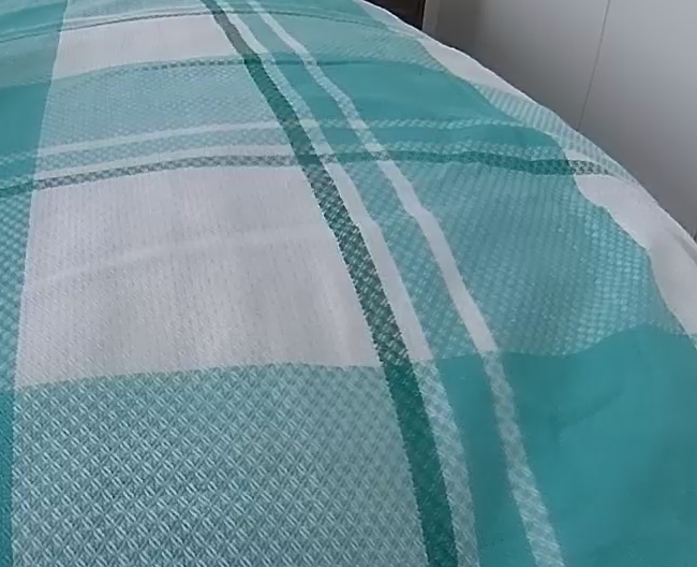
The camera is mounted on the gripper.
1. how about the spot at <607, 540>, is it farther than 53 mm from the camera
Yes.
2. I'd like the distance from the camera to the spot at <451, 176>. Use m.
0.196 m.
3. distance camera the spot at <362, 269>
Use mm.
152 mm.
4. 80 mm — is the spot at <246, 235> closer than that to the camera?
No.
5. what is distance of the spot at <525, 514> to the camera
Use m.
0.111 m.
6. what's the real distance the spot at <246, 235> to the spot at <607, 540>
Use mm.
103 mm.
